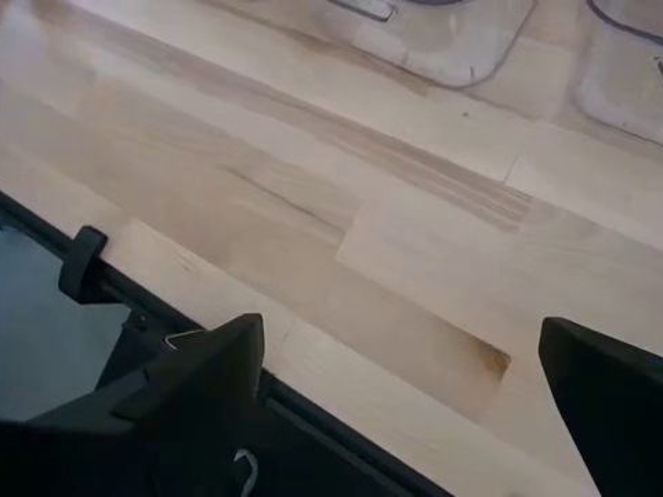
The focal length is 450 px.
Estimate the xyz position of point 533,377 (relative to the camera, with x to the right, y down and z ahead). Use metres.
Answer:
(0.121, 0.077, 0.258)

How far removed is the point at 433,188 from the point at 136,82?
274 mm

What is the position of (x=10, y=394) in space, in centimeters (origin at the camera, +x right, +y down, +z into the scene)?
(-109.9, 50.0, 159.3)

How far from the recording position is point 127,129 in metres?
0.390

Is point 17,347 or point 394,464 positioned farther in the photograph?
point 17,347

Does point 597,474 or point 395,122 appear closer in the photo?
point 597,474

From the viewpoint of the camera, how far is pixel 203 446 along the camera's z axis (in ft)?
0.252

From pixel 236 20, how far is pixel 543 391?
35.3 cm

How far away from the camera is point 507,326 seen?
0.266m

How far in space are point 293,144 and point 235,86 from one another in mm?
73

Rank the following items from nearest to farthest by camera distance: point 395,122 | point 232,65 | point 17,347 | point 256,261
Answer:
point 395,122 → point 256,261 → point 232,65 → point 17,347

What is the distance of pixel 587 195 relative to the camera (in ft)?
0.849

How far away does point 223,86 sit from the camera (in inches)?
14.20

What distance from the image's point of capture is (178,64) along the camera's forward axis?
0.379 metres

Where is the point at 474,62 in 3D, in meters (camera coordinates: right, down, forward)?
(0.096, -0.124, 0.292)

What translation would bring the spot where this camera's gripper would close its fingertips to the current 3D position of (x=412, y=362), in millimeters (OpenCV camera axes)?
(34, 54, 176)

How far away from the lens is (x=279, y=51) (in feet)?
1.136

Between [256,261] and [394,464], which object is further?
[256,261]

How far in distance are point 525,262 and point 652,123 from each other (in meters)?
0.110

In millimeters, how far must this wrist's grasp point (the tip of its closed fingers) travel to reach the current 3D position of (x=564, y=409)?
39

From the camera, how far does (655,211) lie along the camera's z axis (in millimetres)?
245

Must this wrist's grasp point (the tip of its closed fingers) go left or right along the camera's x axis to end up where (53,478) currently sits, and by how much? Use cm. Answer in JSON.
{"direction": "left", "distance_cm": 4.6}

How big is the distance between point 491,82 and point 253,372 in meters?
0.262

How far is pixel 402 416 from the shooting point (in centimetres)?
28.3

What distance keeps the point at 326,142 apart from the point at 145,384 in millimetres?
273

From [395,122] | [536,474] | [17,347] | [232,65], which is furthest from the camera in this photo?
[17,347]

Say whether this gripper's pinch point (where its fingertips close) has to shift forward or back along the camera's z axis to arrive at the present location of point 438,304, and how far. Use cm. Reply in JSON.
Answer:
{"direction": "forward", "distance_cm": 17.4}
